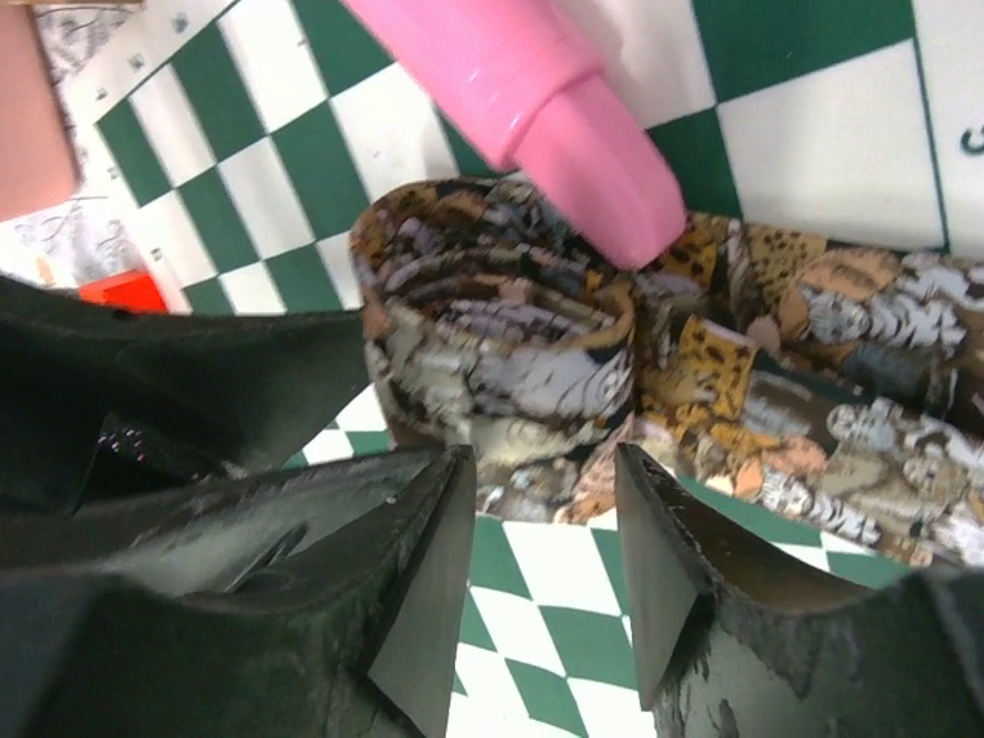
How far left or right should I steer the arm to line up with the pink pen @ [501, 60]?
left: 0.8 cm
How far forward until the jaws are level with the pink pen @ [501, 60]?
4.6 cm
